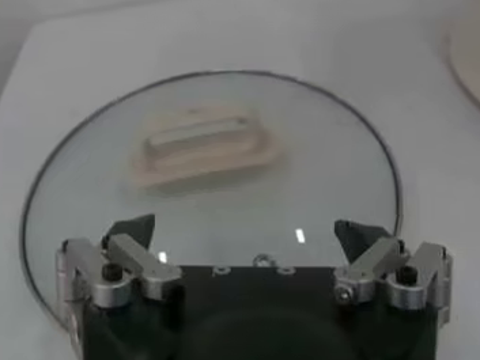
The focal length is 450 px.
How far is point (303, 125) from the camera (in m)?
0.373
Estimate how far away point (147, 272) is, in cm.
15.0
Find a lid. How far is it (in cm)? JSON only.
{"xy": [240, 154], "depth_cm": 31.3}
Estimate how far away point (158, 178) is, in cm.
30.9
